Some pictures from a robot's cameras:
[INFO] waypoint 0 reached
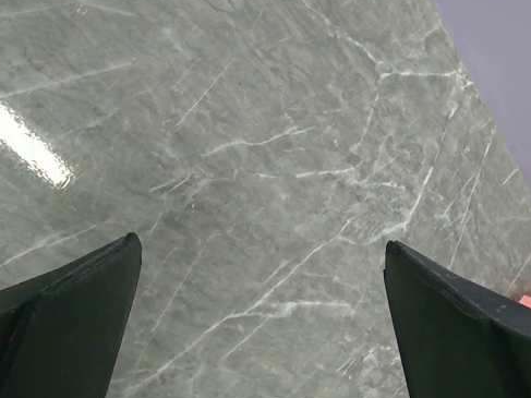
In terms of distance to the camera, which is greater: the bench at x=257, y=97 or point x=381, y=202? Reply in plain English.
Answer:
Point x=381, y=202 is the more distant one.
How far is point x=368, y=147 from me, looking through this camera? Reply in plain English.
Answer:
Roughly 48.9 cm from the viewpoint.
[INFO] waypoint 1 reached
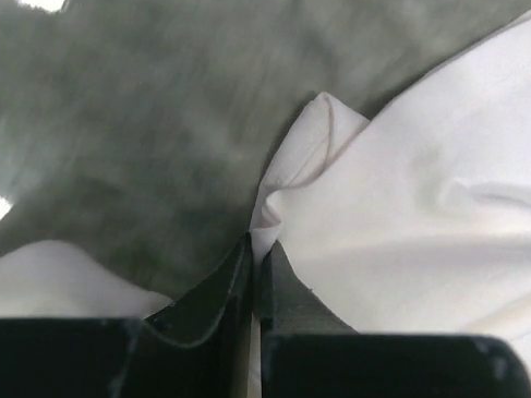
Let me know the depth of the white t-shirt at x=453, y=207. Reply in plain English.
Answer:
Depth: 17.4 cm.
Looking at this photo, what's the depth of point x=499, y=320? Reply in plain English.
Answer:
Around 19.6 cm.
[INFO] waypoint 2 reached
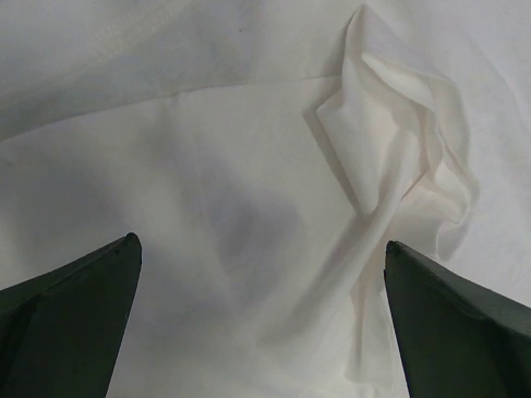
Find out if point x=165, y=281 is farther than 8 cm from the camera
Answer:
Yep
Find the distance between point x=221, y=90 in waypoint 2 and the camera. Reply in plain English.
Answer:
About 17.1 cm from the camera.
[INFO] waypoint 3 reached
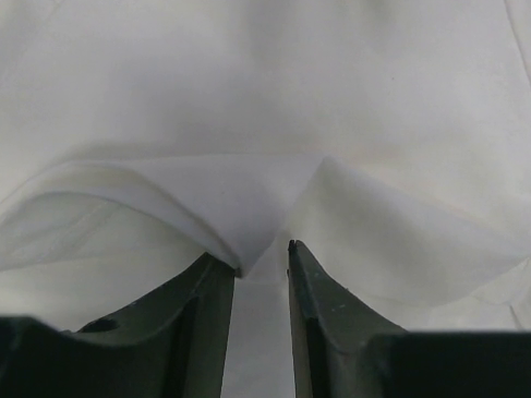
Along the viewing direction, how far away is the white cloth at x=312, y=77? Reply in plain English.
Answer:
About 14.8 cm from the camera.
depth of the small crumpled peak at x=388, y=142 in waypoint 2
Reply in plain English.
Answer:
Estimated at 22.1 cm.
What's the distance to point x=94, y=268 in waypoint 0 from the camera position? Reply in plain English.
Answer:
Maybe 11.5 cm.
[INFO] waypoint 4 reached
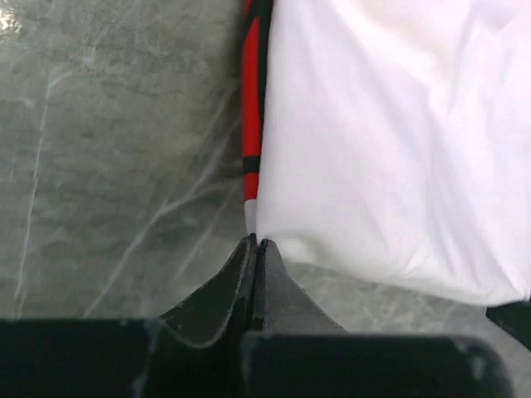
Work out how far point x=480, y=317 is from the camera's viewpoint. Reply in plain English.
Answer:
Depth: 42.2 cm.
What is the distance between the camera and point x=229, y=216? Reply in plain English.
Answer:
Maybe 23.5 cm.
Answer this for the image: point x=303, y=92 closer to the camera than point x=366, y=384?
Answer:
Nope
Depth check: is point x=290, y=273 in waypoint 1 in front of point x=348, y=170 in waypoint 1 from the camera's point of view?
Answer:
Yep
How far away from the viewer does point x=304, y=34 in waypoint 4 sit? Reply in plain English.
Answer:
It's roughly 20.6 cm from the lens.
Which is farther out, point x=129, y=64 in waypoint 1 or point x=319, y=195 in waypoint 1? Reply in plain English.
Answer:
My answer is point x=319, y=195 in waypoint 1.
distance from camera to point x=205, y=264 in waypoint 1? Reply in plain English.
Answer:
Estimated at 15.1 cm.
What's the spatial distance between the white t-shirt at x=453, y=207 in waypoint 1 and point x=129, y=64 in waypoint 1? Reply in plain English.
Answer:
Estimated: 13.5 cm.
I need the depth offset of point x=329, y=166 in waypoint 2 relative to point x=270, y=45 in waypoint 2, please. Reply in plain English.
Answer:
3.4 cm farther.
